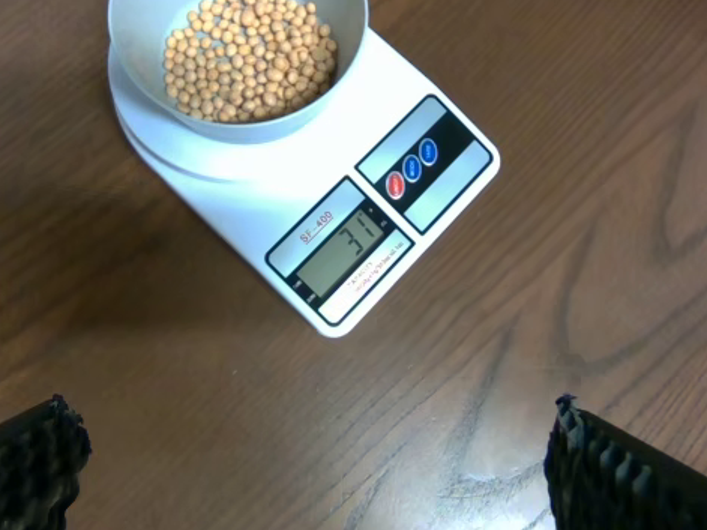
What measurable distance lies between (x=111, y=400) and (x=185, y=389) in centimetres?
4.0

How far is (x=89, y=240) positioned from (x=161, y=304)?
0.057 m

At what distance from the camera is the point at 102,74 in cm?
29.3

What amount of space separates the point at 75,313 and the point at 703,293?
0.374 m

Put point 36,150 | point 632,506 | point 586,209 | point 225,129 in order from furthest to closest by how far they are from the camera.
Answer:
point 586,209 > point 36,150 > point 225,129 > point 632,506

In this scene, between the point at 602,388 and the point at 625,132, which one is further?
the point at 625,132

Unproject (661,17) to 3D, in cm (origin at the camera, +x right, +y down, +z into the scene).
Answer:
(21.2, -17.2, 34.9)

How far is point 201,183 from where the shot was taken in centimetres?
26.2

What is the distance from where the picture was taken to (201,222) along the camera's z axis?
282 millimetres

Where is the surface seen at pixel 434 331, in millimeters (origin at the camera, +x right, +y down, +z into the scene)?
(46, 38, 287)

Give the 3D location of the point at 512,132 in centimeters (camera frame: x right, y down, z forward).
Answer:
(10.1, -8.4, 31.8)

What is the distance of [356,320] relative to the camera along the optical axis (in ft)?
0.878

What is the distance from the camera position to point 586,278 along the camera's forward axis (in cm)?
30.4

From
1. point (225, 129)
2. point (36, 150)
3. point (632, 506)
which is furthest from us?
point (36, 150)

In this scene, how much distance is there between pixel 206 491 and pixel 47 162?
211 millimetres

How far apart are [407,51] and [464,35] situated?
0.042 meters

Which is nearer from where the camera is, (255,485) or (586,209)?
(255,485)

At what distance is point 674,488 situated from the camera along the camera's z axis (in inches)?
2.65

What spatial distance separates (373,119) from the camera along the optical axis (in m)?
0.282

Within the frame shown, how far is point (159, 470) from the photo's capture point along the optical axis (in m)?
0.254

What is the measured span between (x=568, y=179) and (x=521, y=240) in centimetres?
5.3

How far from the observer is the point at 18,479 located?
0.239 feet
